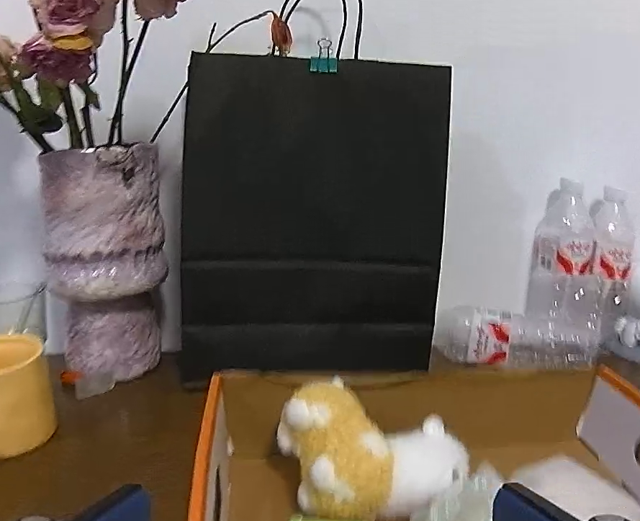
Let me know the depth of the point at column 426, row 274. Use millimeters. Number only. 528
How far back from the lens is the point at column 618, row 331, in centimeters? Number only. 66.6
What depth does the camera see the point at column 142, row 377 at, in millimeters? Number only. 533
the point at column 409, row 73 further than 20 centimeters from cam yep
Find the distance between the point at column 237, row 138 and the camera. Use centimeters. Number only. 48.9
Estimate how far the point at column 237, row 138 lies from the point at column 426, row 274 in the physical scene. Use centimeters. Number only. 22.4
